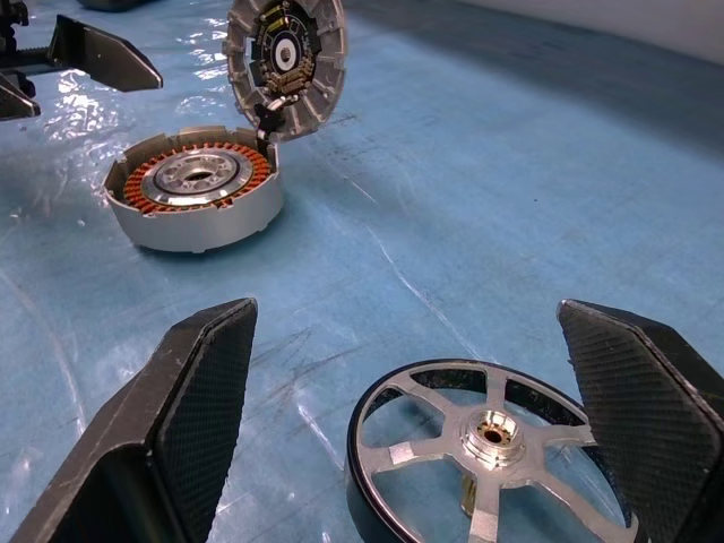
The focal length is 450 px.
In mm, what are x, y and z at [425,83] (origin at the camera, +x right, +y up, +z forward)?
(65, 176, 410)

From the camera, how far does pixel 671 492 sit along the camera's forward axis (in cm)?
6.6

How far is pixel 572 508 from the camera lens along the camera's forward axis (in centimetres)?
11.6

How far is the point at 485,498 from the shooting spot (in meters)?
0.114

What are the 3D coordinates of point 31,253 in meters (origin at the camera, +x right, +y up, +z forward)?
(-0.182, 0.011, 0.247)

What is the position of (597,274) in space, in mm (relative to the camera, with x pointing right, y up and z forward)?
(119, 0, 219)

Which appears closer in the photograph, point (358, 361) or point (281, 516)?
point (281, 516)

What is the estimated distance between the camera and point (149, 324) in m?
0.204

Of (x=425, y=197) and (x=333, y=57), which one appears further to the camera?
(x=425, y=197)

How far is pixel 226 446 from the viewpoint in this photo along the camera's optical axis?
0.265 ft

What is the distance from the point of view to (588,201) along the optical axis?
264 mm

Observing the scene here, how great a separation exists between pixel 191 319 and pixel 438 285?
0.150 meters

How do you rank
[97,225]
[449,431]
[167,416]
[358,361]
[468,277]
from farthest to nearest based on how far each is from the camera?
[97,225], [468,277], [358,361], [449,431], [167,416]

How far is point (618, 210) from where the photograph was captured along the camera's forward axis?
0.843 ft

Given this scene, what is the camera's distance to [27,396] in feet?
0.590

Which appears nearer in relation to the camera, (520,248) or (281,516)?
(281,516)

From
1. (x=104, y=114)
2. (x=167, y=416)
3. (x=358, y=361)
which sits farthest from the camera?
(x=104, y=114)

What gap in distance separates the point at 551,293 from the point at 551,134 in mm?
173

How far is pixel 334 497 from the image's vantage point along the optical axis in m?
0.147

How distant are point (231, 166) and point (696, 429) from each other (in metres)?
0.235

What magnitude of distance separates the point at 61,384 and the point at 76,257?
8.6 centimetres

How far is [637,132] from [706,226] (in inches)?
4.59

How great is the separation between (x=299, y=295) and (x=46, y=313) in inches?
4.77
